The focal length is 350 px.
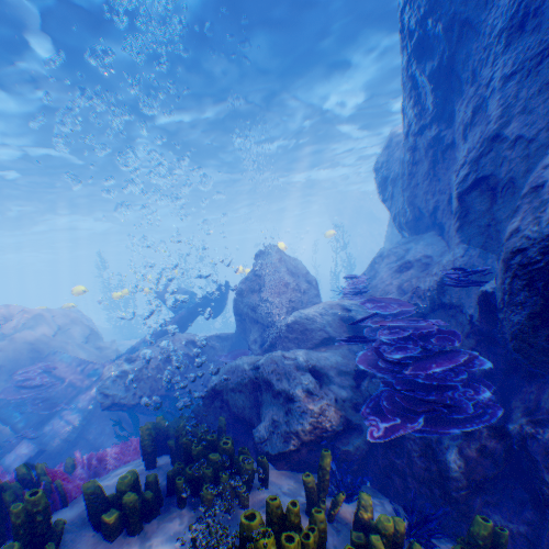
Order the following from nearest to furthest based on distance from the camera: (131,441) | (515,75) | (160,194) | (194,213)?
(515,75)
(131,441)
(160,194)
(194,213)

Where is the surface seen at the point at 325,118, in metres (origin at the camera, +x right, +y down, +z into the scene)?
(2.88, -8.81, 21.06)

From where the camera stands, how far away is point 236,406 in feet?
19.1

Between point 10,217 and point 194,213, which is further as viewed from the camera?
point 194,213

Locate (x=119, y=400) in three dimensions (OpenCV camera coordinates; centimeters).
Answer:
(-405, 330, 877)

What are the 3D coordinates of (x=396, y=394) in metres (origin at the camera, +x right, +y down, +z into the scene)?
(1.59, 1.59, 4.52)

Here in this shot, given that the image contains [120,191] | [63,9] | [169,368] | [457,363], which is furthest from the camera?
[120,191]

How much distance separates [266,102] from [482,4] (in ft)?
44.0

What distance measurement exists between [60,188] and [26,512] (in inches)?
1125

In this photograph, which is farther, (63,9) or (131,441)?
(63,9)

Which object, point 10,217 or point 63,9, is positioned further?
point 10,217

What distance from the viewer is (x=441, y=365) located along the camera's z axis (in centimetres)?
426

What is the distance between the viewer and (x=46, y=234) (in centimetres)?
4278

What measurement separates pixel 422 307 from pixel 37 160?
23261mm

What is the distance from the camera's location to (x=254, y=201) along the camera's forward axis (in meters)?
40.3

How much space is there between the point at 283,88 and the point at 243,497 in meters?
17.4

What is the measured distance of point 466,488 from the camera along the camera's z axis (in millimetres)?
3969

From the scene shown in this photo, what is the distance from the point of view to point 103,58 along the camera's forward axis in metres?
13.3

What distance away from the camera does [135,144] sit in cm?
2087

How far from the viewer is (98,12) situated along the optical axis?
442 inches

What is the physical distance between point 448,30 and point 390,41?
366 inches

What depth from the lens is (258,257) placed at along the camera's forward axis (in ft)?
37.1

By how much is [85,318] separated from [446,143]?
21033mm
